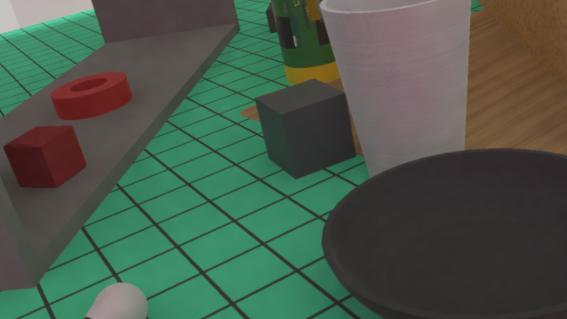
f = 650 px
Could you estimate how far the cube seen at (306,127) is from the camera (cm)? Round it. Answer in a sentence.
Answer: The z-distance from the camera to the cube seen at (306,127) is 38 cm.
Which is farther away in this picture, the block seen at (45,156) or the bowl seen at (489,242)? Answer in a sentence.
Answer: Of the block seen at (45,156) and the bowl seen at (489,242), the camera is farther from the block.
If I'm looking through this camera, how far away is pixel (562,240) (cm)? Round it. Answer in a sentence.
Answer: The z-distance from the camera to pixel (562,240) is 27 cm.
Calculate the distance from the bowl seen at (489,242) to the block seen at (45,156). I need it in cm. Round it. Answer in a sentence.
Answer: A straight line from the bowl seen at (489,242) to the block seen at (45,156) would be 27 cm long.
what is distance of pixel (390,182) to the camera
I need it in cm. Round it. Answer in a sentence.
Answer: The depth of pixel (390,182) is 30 cm.
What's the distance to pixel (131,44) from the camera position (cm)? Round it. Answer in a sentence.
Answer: From where the picture was taken, pixel (131,44) is about 78 cm away.
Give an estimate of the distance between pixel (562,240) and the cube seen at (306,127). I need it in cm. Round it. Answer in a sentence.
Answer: The actual distance between pixel (562,240) and the cube seen at (306,127) is close to 16 cm.
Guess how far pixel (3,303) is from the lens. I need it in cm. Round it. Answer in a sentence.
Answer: The distance between the lens and pixel (3,303) is 33 cm.
